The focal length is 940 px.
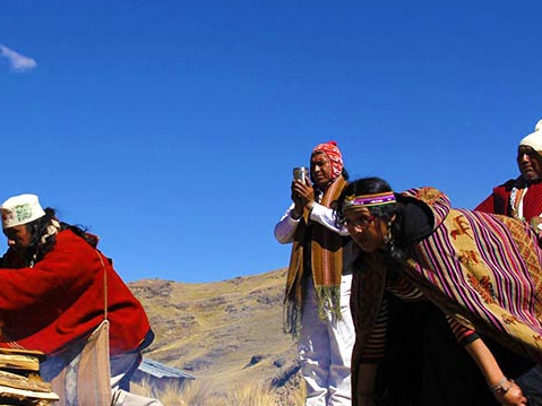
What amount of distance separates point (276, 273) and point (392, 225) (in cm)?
5844

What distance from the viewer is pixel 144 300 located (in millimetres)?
58265

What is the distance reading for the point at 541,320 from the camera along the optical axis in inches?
212

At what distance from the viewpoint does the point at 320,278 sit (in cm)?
800

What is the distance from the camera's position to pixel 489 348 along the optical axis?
18.2 feet

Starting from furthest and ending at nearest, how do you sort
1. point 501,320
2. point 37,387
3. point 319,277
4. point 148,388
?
1. point 148,388
2. point 319,277
3. point 37,387
4. point 501,320

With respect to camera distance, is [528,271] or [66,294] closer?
[528,271]

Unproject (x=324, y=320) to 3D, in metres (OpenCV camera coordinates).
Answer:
(0.45, 1.00, 7.95)

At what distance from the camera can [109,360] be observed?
21.8ft

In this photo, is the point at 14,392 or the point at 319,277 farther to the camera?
the point at 319,277

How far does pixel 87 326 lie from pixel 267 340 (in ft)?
106

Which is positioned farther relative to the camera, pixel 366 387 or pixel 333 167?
pixel 333 167

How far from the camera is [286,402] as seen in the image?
18319 mm

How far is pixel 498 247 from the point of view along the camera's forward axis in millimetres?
5408

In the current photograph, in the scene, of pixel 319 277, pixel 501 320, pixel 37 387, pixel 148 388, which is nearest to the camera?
pixel 501 320

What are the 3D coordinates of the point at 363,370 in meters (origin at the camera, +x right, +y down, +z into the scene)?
(0.57, 1.04, 5.82)

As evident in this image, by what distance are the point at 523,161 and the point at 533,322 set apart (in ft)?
7.57

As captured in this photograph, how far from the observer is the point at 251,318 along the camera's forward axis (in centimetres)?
4587

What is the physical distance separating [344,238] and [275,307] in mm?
39173

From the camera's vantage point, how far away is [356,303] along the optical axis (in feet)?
19.2

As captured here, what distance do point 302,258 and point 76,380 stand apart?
2.48m

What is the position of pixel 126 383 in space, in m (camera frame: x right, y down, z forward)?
(-1.12, 1.40, 7.17)

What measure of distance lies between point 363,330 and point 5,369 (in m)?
2.38
